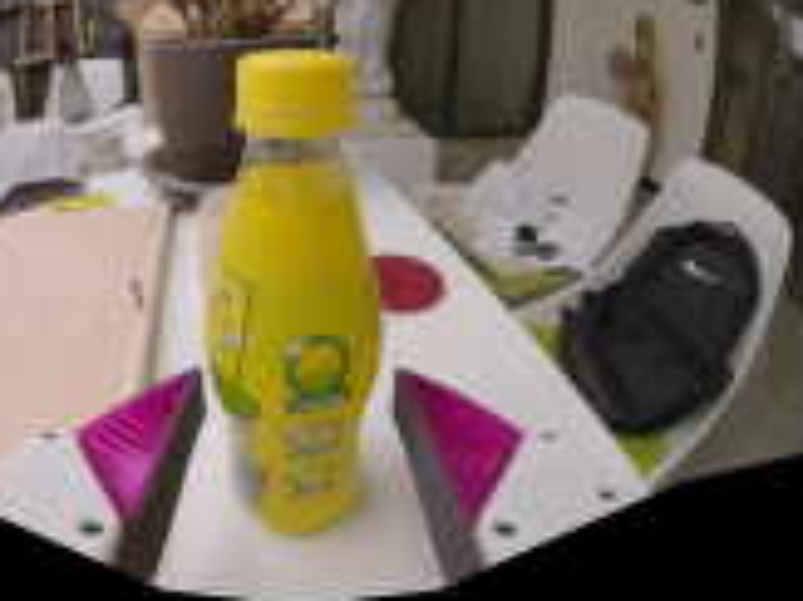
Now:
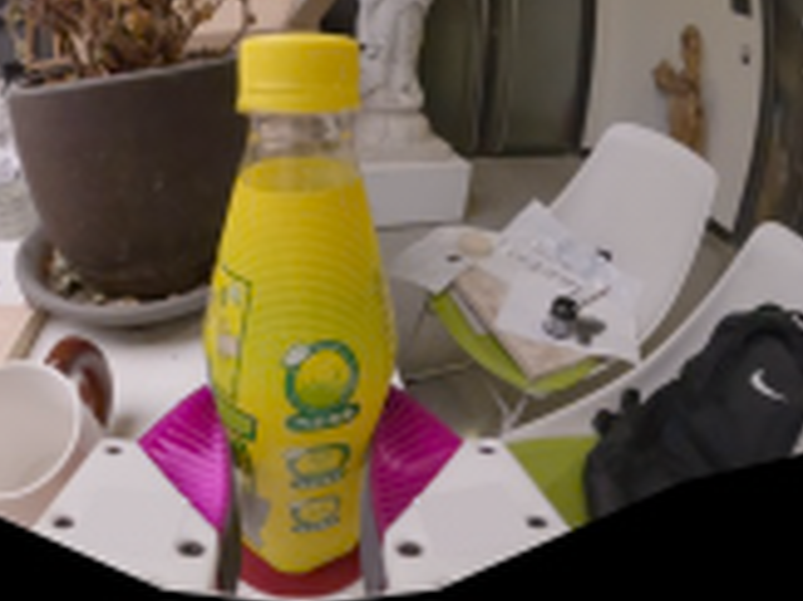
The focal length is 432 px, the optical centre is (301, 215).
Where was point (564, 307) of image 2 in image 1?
[525, 232]
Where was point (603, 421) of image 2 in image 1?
[567, 313]
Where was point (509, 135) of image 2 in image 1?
[471, 119]
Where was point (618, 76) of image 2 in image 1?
[574, 61]
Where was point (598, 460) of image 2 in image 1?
[568, 329]
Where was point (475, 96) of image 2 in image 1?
[439, 82]
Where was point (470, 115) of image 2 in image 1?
[436, 99]
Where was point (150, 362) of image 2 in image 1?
hidden
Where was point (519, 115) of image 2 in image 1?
[481, 100]
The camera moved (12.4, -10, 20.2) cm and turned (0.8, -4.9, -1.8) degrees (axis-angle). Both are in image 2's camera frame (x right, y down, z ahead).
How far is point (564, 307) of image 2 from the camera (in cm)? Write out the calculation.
Same point in image 1: (525, 232)
Lens distortion: too large to triangulate
Estimated depth ≈ 66.9 cm
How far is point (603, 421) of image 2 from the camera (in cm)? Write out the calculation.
Same point in image 1: (567, 313)
Lens distortion: too large to triangulate
Estimated depth ≈ 50.6 cm
